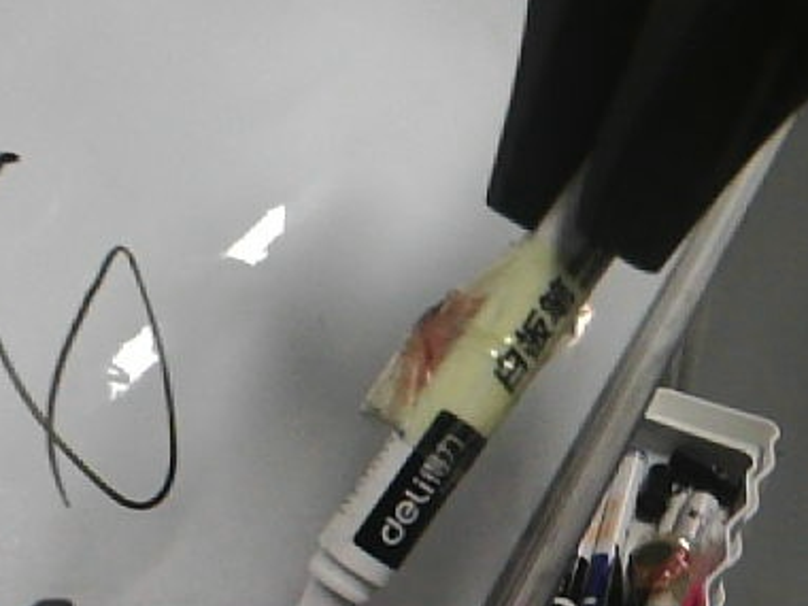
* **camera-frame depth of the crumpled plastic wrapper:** 190 millimetres
